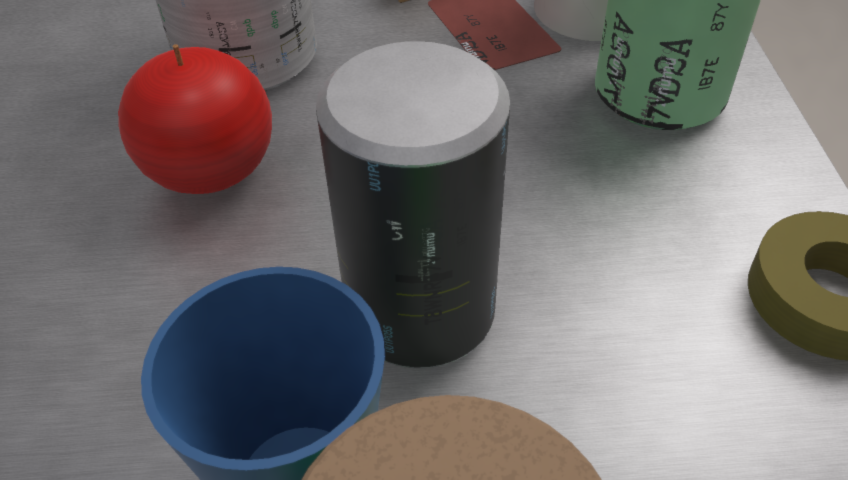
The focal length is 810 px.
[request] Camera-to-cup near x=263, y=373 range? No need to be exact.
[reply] 12 in
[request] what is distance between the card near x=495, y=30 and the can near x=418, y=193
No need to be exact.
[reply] 11 in
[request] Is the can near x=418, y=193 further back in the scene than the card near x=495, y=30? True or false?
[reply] false
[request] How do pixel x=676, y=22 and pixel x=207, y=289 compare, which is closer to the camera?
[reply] pixel x=207, y=289
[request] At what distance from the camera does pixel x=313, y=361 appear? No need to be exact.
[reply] 12 in
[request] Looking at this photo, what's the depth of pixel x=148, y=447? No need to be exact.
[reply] 13 in
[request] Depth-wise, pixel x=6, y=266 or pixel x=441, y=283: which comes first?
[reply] pixel x=441, y=283
